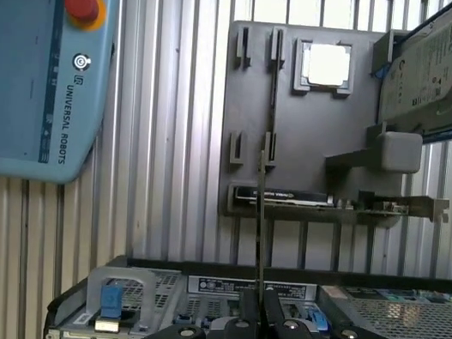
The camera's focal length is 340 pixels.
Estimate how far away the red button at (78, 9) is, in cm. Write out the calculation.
True size ≈ 2.9 cm
Edges: (66, 9), (99, 9)
Size in pixels = 99 - 66 = 33 px
Depth = focal length · true size / size in pixels = 340 · 2.9 / 33 = 29.9 cm
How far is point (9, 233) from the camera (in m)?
0.379
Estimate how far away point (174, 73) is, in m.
0.378
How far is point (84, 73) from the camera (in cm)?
33.4
